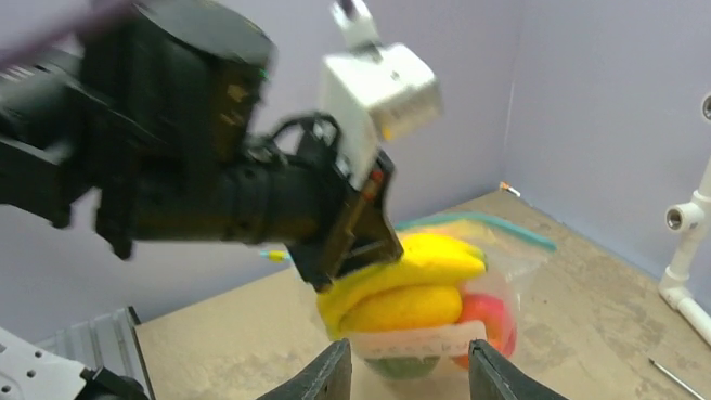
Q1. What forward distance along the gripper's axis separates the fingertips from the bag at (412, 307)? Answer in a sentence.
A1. In the pointing direction, the distance still to close between the jaws and the bag at (412, 307) is 16.7 cm.

